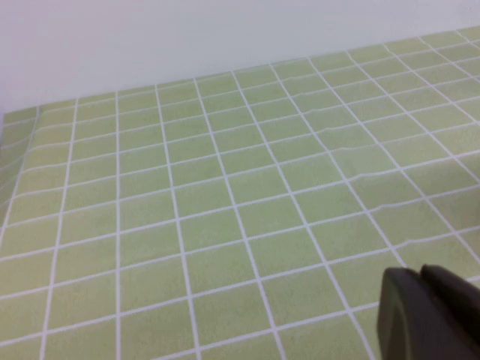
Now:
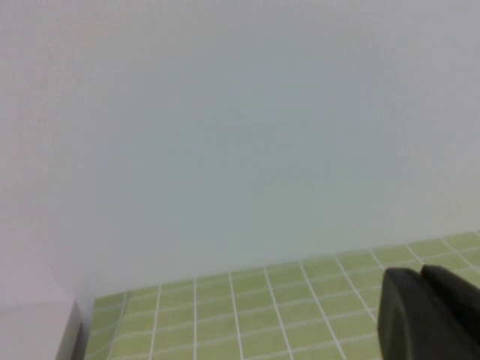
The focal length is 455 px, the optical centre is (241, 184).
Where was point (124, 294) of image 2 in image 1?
[37, 108]
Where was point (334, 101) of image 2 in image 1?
out of view
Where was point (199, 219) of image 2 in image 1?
[115, 18]
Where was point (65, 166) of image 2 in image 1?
out of view
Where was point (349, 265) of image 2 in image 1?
[285, 74]
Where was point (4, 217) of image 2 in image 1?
out of view
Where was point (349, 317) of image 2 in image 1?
[281, 124]
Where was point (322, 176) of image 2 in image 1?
out of view
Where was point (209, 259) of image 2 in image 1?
[131, 69]
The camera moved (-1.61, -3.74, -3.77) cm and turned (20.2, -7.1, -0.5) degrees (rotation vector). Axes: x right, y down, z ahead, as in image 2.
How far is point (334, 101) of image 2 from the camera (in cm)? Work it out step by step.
Match in image 1: out of view, so can't triangulate
Estimated depth ≈ 50.4 cm
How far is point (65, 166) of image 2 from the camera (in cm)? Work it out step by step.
Match in image 1: out of view, so can't triangulate
Estimated depth ≈ 50.2 cm
